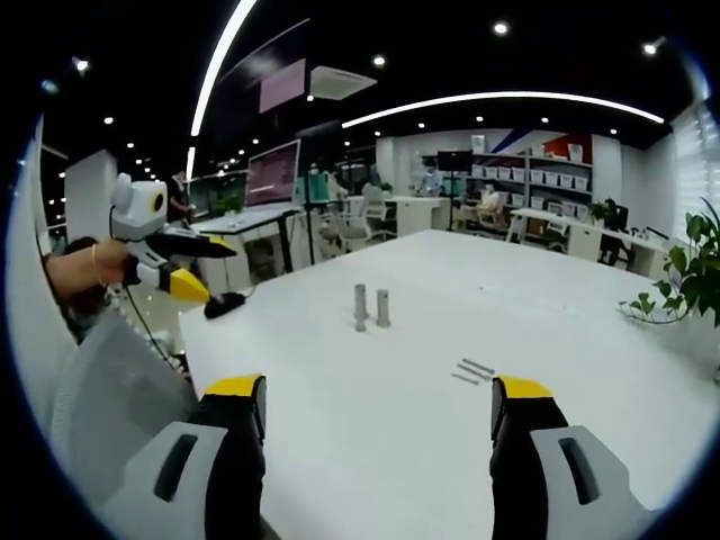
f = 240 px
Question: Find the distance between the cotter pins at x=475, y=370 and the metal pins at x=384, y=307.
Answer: 18.3 centimeters or so.

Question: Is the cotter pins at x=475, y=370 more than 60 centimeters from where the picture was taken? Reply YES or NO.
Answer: NO

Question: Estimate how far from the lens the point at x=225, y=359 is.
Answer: Estimated at 31.7 centimeters.

